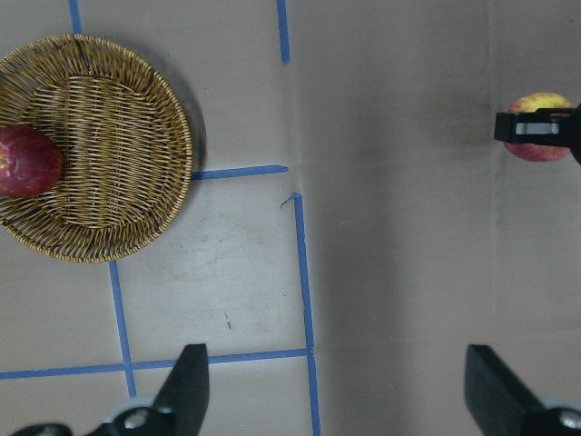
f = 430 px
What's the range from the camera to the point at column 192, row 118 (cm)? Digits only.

49.8

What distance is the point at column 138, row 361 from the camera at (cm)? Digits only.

55.0

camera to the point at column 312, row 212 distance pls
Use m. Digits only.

0.519

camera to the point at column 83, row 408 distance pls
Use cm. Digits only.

56.0

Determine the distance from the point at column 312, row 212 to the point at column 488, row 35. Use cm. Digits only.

28.7

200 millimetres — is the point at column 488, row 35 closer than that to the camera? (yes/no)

No.

